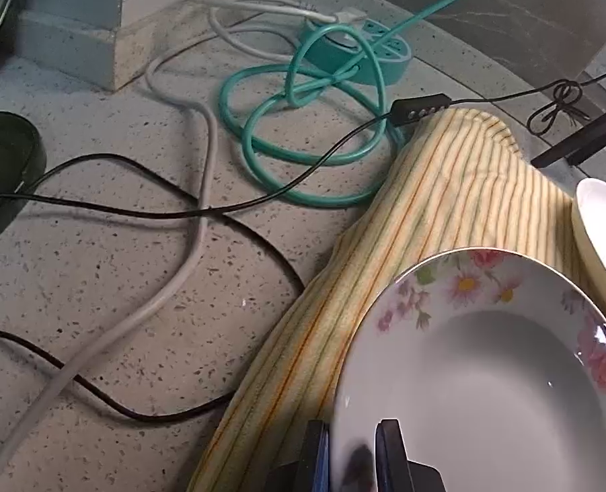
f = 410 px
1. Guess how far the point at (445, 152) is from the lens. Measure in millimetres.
269 millimetres
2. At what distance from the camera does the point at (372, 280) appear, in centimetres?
19.5 centimetres
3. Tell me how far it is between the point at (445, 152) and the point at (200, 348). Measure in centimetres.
20.2 centimetres
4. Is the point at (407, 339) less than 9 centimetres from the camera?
no
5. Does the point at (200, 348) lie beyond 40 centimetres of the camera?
no
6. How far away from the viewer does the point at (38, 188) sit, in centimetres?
21.4 centimetres
